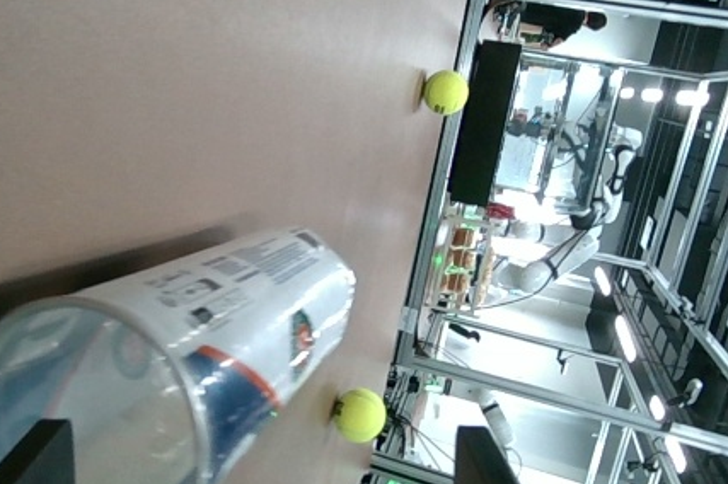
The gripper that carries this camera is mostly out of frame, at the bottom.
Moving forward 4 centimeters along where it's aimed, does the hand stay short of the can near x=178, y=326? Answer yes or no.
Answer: no
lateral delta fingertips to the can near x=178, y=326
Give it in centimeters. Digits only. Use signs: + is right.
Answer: -2.6
